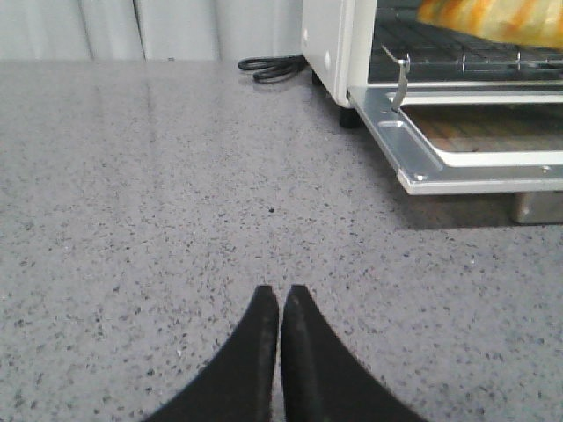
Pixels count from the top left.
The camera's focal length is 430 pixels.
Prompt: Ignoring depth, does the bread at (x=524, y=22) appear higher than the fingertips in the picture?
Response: Yes.

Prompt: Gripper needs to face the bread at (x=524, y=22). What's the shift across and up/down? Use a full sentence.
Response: Before approaching the bread at (x=524, y=22), the arm must first move 18.5 cm to the right and 7.7 cm up.

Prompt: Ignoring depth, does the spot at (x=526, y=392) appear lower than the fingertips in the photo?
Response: Yes.

